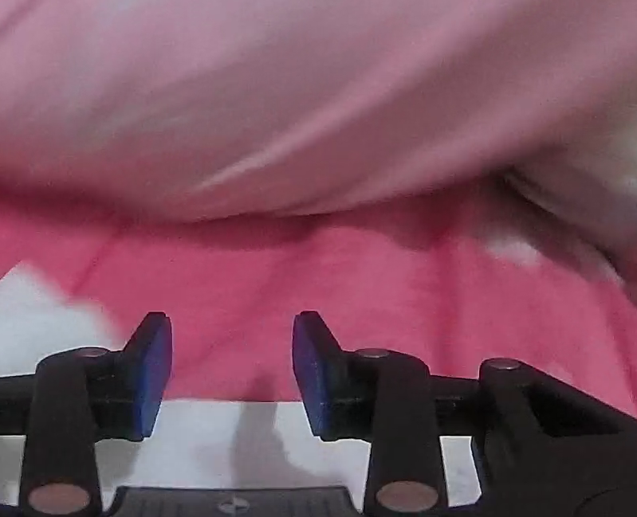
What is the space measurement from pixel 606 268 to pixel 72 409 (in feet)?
0.724

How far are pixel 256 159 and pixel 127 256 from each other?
0.051m

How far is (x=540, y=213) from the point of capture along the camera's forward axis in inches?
9.36

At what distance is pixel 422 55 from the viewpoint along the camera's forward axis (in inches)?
6.91

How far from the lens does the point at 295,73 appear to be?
0.569 ft

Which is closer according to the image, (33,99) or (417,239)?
(33,99)

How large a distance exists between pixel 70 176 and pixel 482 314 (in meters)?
0.144

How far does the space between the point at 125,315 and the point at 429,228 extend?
0.110 metres

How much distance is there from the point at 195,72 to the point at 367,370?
0.365ft

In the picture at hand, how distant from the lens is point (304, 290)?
0.182 meters

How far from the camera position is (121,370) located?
9.3 cm

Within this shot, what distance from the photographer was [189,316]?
0.165 metres

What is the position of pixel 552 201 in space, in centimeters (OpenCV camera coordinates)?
(9.7, -2.1, 23.2)

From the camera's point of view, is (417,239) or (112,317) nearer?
(112,317)

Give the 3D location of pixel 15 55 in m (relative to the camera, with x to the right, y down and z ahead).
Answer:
(-0.093, -0.062, 0.158)

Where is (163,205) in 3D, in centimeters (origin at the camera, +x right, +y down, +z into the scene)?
(-5.0, -1.7, 18.6)

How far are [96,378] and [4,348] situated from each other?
2.35 inches

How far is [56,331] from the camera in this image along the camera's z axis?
0.141m

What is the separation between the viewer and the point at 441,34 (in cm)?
17.2

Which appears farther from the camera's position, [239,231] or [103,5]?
[239,231]

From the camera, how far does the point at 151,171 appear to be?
181 millimetres
